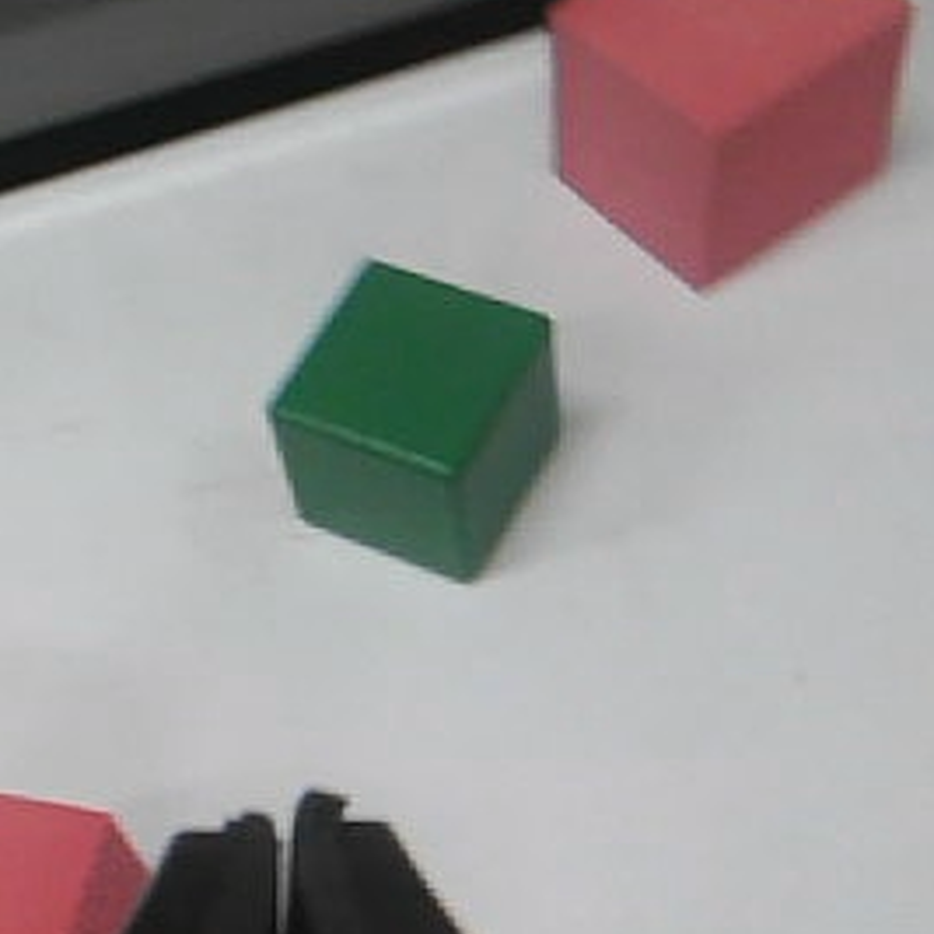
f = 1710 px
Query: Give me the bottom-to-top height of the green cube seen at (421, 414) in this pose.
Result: About 49 millimeters.
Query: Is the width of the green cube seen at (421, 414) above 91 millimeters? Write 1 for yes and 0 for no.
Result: 0
